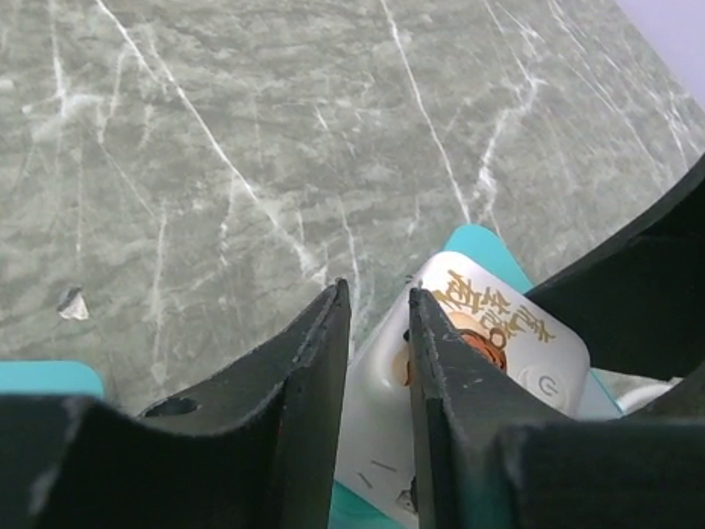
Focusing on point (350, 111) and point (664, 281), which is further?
point (350, 111)

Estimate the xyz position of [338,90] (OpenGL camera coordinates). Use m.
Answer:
(-0.007, 0.099, -0.333)

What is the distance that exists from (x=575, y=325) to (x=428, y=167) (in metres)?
0.176

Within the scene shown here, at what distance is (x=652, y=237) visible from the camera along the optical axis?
0.146m

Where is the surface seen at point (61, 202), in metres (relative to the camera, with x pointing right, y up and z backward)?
(-0.109, 0.024, -0.230)

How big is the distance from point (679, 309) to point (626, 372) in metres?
0.030

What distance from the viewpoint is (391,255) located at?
288 mm

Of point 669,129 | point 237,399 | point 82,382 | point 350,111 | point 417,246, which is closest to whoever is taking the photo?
point 237,399

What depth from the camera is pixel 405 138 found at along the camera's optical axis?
0.337 metres

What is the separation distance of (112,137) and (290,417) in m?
0.215

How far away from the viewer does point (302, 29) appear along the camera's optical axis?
346 millimetres

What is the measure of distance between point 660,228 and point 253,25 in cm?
25.9

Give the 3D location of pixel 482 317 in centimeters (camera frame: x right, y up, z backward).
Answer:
(3.6, -1.5, -16.3)

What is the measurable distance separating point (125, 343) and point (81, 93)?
115 millimetres

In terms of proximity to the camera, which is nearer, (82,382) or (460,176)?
(82,382)

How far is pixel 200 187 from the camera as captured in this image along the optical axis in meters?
0.260

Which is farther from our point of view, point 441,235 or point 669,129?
point 669,129

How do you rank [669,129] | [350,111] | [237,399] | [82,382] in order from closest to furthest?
[237,399] < [82,382] < [350,111] < [669,129]

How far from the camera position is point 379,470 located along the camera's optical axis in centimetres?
17.0

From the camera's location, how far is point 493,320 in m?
0.163

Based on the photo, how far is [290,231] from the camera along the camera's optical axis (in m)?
0.270

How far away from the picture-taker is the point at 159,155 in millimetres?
260

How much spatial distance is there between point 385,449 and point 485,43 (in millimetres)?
362
